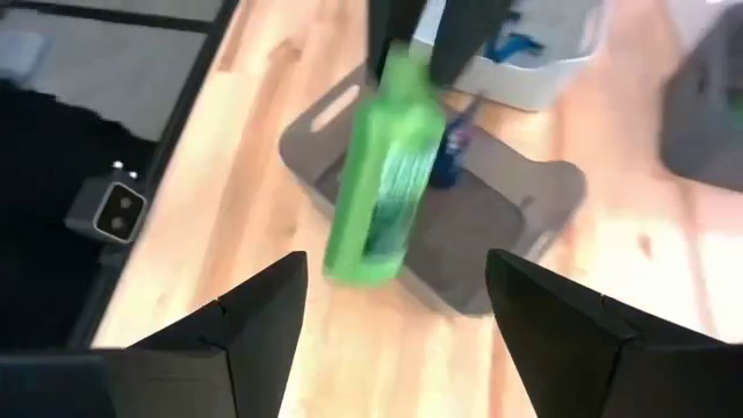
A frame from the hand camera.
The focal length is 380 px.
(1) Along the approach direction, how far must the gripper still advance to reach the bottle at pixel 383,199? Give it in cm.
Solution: 4.0
